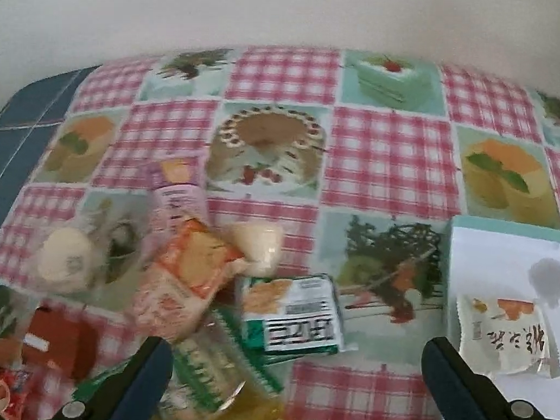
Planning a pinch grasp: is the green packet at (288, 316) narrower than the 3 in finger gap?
yes
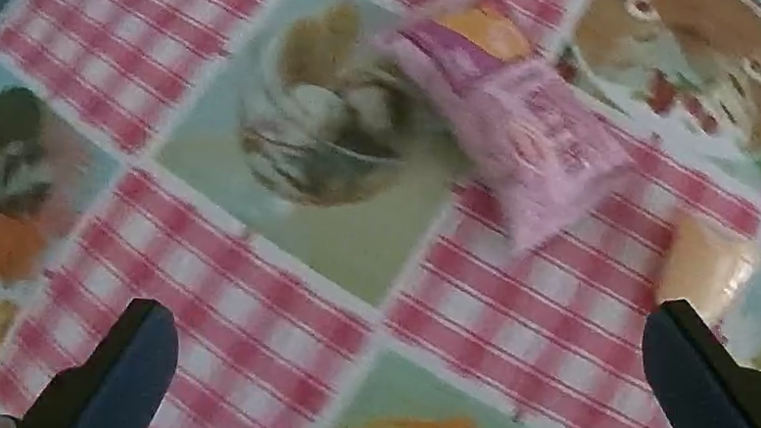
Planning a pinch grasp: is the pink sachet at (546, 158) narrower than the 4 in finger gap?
yes
